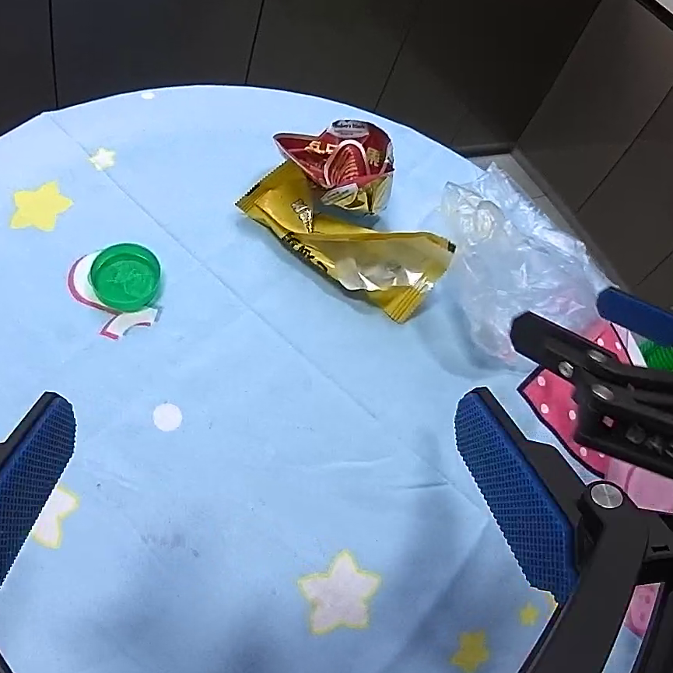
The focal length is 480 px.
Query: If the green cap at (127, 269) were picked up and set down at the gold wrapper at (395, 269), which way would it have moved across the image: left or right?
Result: Right.
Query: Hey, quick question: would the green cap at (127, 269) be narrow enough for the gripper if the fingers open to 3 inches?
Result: Yes.
